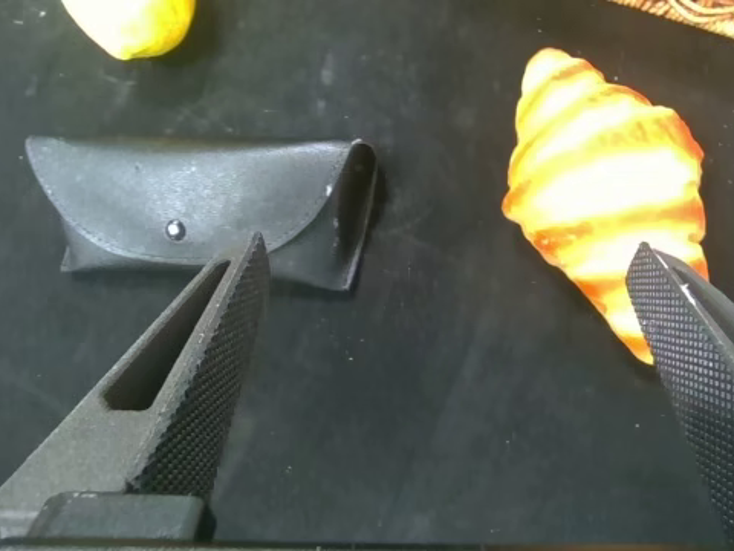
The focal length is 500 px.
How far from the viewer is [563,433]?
21.9cm

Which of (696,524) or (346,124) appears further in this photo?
(346,124)

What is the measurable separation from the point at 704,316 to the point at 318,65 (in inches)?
9.59

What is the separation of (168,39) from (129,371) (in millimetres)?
246

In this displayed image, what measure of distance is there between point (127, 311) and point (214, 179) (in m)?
0.094

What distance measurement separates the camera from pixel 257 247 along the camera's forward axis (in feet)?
0.391

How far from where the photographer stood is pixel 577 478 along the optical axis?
0.215m

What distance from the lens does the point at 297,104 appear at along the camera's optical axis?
275 millimetres

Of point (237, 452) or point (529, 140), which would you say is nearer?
point (529, 140)

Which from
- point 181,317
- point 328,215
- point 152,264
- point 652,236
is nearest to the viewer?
point 181,317

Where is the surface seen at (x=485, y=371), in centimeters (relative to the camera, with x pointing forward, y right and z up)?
(23.3, 5.7, -4.6)

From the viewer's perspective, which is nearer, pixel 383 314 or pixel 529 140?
pixel 529 140

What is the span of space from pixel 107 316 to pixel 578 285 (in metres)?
0.245

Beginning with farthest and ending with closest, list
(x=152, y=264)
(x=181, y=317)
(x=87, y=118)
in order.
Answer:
(x=87, y=118) > (x=152, y=264) > (x=181, y=317)

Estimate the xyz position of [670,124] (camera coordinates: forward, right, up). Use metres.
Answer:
(0.192, 0.124, 0.062)

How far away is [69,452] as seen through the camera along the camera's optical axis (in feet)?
0.245

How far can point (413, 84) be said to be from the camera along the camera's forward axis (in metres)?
0.262

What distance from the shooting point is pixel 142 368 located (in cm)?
9.0

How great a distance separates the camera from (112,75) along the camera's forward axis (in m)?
0.305

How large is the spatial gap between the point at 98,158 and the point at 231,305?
0.194 meters

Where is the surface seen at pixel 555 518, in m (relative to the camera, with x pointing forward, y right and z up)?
(0.214, 0.085, -0.109)

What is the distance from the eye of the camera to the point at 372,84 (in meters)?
0.267

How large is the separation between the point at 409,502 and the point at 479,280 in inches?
4.34
